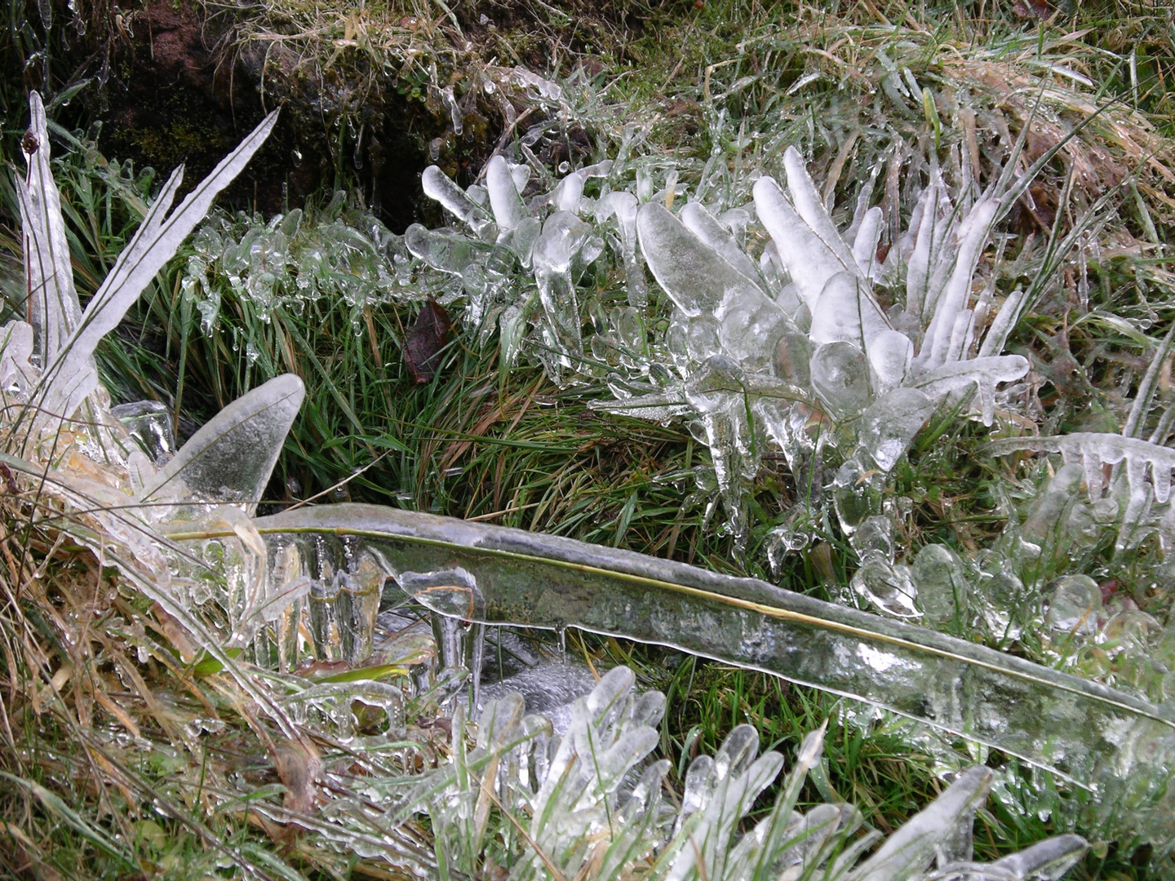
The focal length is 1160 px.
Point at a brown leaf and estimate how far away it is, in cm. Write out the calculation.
Position in the image: (427, 341)
Edge pixels: (417, 382), (436, 301)
Size in pixels = sqrt((436 - 417)^2 + (382 - 301)^2) = 83 px
Actual size ≈ 5.9 cm
Distance = focal length * actual size / size in pixels = 1160 * 5.9 / 83 = 82.5 cm
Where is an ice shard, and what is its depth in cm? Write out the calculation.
Position in the image: (133, 280)
Edge pixels: (34, 423), (274, 111)
Size in pixels = sqrt((274 - 34)^2 + (423 - 111)^2) = 394 px
Actual size ≈ 19.3 cm
Distance = focal length * actual size / size in pixels = 1160 * 19.3 / 394 = 56.8 cm
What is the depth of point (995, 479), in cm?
70.2
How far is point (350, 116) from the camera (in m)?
0.892
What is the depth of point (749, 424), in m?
0.680
